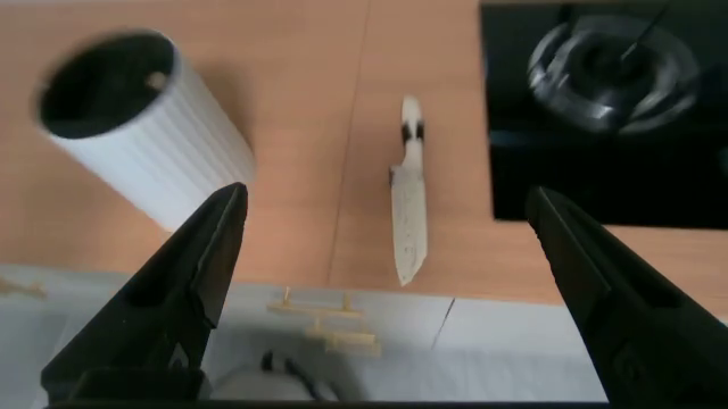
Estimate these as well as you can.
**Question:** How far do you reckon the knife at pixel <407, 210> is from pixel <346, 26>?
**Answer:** About 365 millimetres.

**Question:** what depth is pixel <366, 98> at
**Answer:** I'd say 554 millimetres.

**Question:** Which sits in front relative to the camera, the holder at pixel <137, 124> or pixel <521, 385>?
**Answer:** The holder at pixel <137, 124>, I think.

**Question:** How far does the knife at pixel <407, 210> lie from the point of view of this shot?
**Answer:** 452 millimetres or so.

